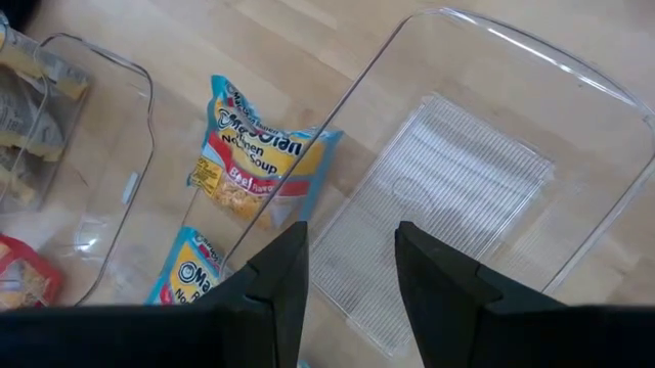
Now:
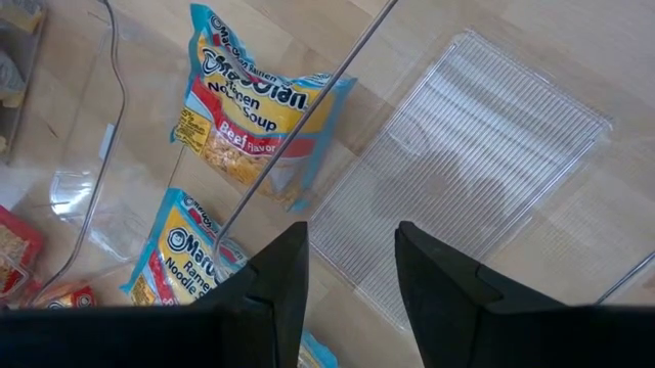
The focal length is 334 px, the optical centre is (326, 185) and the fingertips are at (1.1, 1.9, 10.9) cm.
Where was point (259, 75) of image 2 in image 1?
[263, 129]
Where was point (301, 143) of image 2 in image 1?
[297, 184]
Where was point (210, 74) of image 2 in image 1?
[224, 128]
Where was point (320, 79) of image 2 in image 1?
[314, 131]
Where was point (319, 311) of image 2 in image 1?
[314, 340]
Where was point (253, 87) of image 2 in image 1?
[258, 138]
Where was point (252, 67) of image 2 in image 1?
[258, 123]
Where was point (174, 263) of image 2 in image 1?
[183, 293]
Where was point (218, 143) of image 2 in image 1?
[228, 186]
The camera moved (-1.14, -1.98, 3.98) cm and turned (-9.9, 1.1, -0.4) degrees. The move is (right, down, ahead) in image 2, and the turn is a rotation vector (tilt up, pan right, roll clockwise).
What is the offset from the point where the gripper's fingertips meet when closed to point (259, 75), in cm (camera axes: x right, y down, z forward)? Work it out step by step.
Match in image 1: (263, 129)
Lens distortion: small
Corrected for the turn = (263, 129) rotated by (9.9, -1.1, 0.4) degrees = (254, 66)
Parallax in y = 66 - 75 = -9 px, too small to triangulate
Estimated depth ~ 23.8 cm
Right of the camera = (x - centre x) * depth / focal length = (259 - 326) * 23.8 / 334 = -4.8 cm
Down from the camera = (y - centre y) * depth / focal length = (75 - 185) * 23.8 / 334 = -7.8 cm
Offset = (right, down, depth) - fingertips = (-4.8, -7.8, 23.8) - (1.1, 1.9, 10.9) = (-5.9, -9.7, 12.9) cm
Between the fingers? no
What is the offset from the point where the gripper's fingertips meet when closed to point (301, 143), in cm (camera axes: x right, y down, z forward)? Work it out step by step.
Match in image 1: (297, 184)
Lens distortion: small
Corrected for the turn = (297, 184) rotated by (9.9, -1.1, 0.4) degrees = (290, 125)
Parallax in y = 125 - 143 = -18 px
Pixels from centre = 125 - 185 = -60 px
Depth = (focal length * move down - pixels from centre * move ahead) / parallax = (334 * (-1.98) - (-60) * 3.98) / (-18) = (-661.32 - (-238.8)) / (-18) = -422.52 / (-18) = 23.5 cm
Right of the camera = (x - centre x) * depth / focal length = (301 - 326) * 23.5 / 334 = -1.8 cm
Down from the camera = (y - centre y) * depth / focal length = (143 - 185) * 23.5 / 334 = -3.0 cm
Offset = (right, down, depth) - fingertips = (-1.8, -3.0, 23.5) - (1.1, 1.9, 10.9) = (-2.9, -4.9, 12.6) cm
Between the fingers? no
